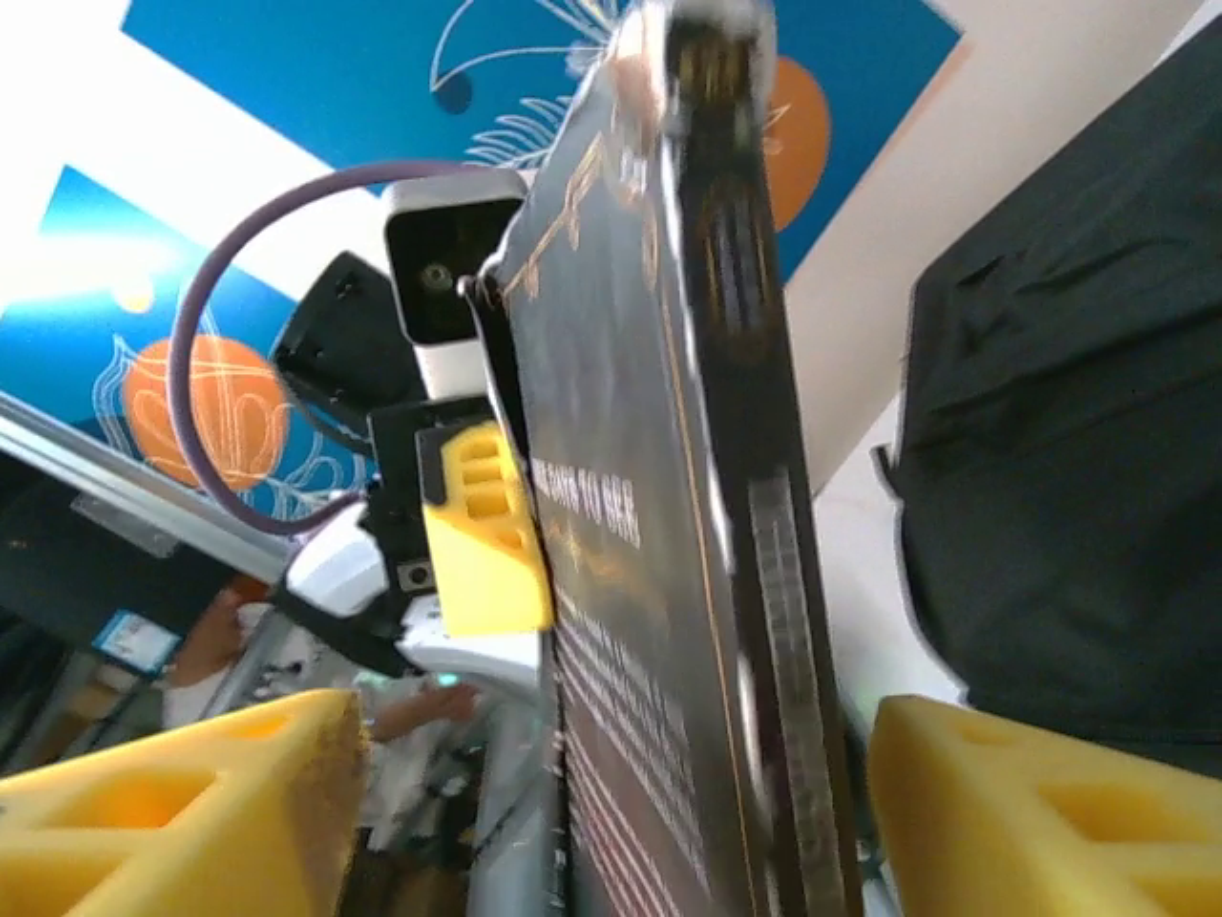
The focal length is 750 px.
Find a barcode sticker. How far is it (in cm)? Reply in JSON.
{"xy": [142, 644], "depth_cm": 83.2}
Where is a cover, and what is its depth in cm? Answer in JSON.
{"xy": [634, 277], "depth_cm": 7.6}
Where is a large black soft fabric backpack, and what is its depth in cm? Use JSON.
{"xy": [1054, 476], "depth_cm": 34.7}
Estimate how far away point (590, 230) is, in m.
0.09
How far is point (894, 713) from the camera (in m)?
0.09
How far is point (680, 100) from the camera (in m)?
0.06
